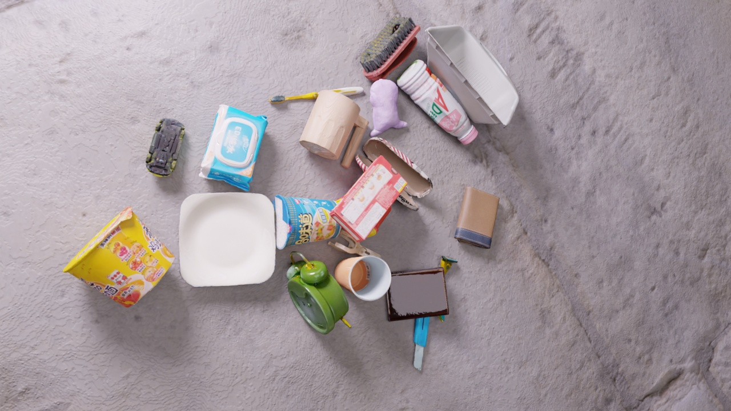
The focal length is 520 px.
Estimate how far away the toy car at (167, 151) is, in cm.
89.9
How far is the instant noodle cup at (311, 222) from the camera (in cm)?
95.0
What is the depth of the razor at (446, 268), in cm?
106.9
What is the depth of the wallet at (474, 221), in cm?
110.2
